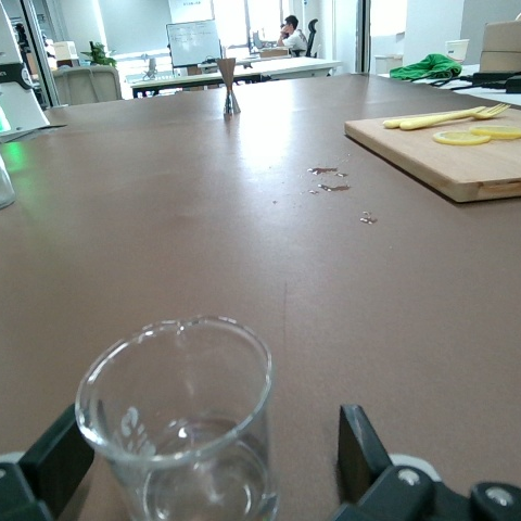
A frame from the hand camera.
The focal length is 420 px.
How far must the jaws travel forward to reach the level of the wooden cutting board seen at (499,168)? -> 0.203 meters
does the tool need to go right to center on the wooden cutting board
Yes or no? -> yes
